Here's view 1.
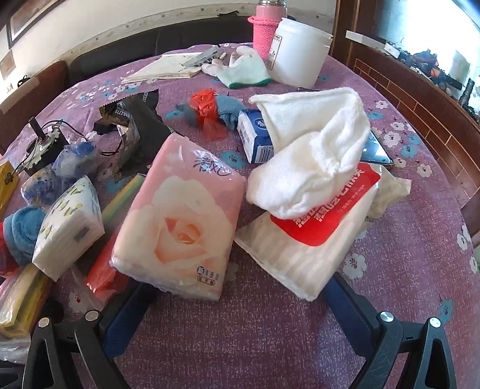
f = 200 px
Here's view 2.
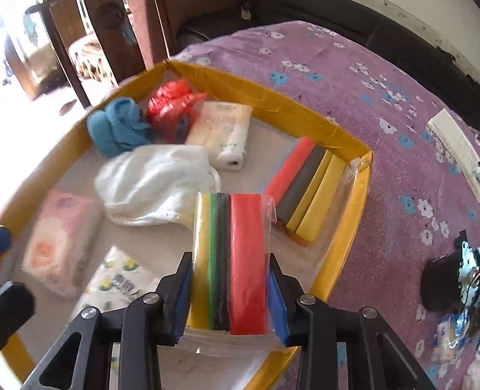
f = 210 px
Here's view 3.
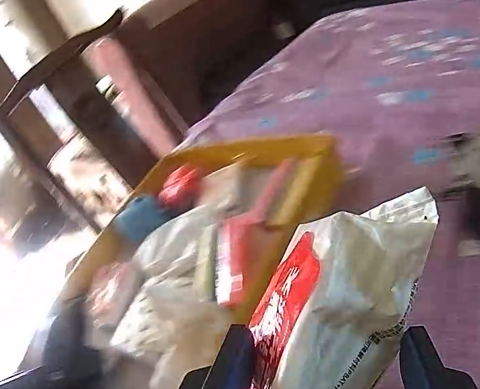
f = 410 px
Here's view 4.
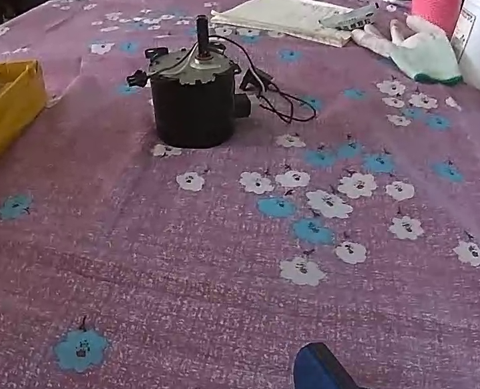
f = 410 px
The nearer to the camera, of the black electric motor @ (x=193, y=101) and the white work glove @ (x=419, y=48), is the black electric motor.
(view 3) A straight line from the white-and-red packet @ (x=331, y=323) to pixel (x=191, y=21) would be 160.6 cm long.
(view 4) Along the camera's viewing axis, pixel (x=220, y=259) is 20.1 cm out.
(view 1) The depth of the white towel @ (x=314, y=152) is 9.2 cm.
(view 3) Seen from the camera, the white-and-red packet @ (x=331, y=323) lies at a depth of 9.2 cm.
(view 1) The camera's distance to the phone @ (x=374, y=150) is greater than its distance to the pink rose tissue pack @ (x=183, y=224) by 8.8 cm.
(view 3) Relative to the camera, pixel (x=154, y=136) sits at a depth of 159.9 cm.
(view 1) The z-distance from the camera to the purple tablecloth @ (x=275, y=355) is 7.9 cm.
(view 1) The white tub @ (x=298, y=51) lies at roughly 22.2 cm from the camera.
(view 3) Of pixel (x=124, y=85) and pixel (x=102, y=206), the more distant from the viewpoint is pixel (x=102, y=206).
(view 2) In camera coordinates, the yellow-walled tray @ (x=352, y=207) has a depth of 13.5 cm.
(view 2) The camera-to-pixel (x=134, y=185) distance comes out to 13.4 cm.
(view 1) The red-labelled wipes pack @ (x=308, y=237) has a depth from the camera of 9.1 cm.
